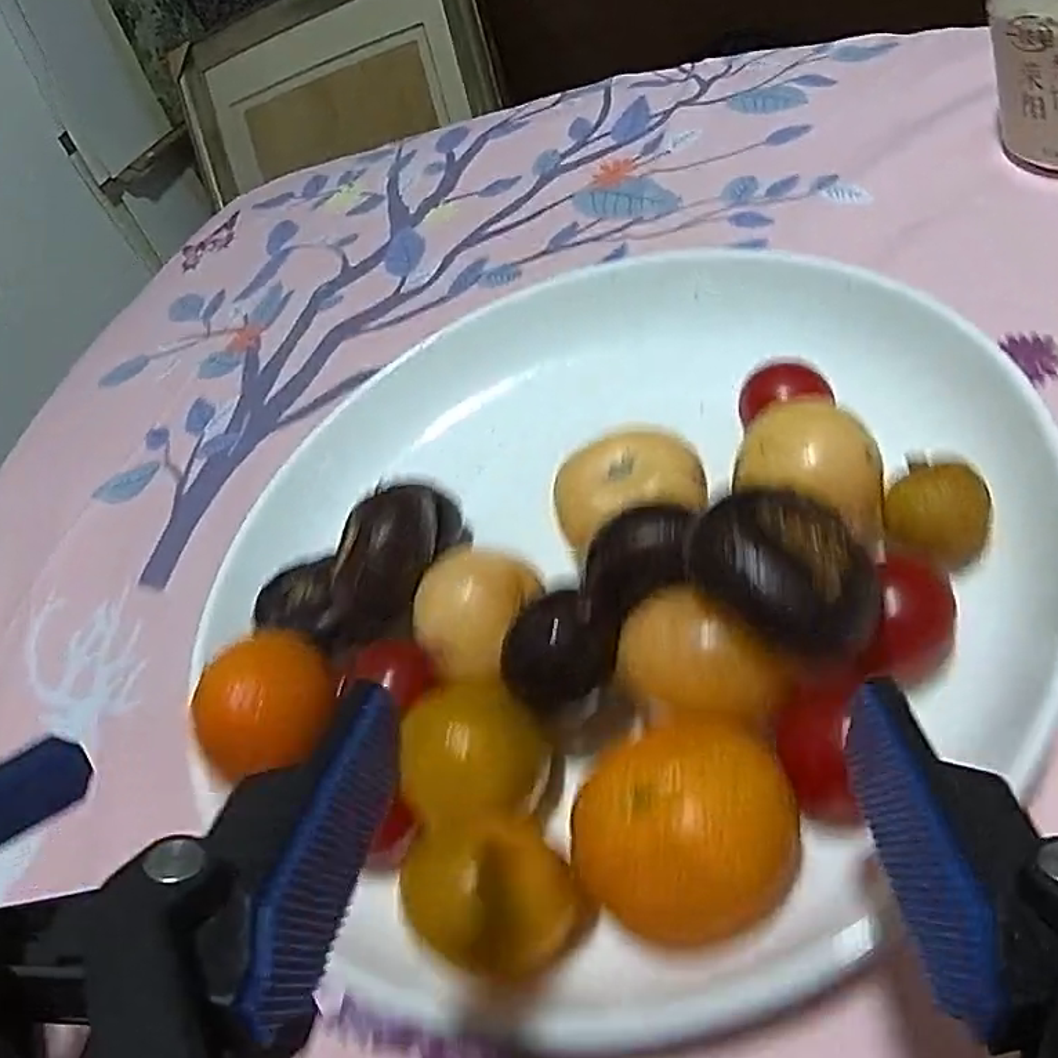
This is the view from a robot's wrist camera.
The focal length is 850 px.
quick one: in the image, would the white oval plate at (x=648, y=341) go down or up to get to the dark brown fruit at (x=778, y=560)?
down
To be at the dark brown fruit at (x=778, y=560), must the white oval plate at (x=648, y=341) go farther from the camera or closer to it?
closer
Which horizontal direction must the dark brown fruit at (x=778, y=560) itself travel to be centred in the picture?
left
